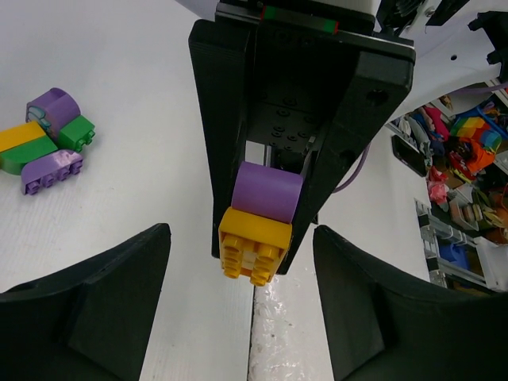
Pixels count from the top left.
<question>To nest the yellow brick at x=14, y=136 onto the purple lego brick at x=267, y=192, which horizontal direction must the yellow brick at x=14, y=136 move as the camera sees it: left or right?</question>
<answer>right</answer>
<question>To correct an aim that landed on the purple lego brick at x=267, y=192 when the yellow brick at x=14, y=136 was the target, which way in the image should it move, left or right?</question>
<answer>left</answer>
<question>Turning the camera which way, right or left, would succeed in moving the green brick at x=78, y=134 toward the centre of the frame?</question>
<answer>left</answer>
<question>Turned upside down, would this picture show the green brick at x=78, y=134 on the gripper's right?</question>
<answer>yes</answer>
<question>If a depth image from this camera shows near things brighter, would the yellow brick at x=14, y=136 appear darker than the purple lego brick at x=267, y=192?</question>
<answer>yes</answer>
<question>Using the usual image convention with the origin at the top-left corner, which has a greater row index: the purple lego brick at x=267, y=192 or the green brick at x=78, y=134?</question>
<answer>the purple lego brick</answer>
